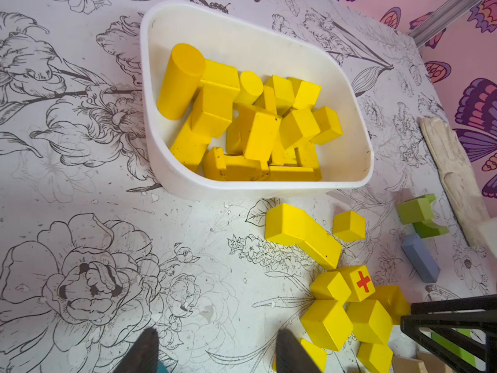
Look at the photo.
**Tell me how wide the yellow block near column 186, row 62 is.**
3.0 centimeters

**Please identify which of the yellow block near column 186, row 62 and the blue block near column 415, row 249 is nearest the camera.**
the yellow block

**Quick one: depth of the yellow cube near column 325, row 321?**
22.4 centimeters

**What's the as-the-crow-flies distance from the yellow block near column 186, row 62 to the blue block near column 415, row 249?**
36.9 centimeters

